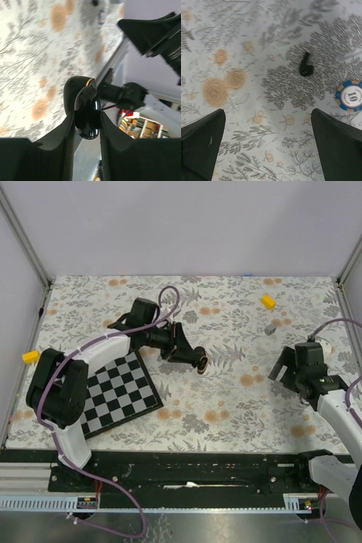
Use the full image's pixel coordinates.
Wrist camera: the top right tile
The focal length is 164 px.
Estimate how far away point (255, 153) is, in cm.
25.3
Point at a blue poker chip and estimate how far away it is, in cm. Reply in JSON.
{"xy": [352, 95], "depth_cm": 20.2}
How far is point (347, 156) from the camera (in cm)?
8.1
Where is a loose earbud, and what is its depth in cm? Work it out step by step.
Pixel: (305, 65)
Opposite edges: (306, 51), (306, 76)
Apparent size = 76 - 51 = 25 px
True size ≈ 3.1 cm
Distance = focal length · true size / apparent size = 164 · 3.1 / 25 = 20.3 cm
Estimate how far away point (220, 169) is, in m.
0.275
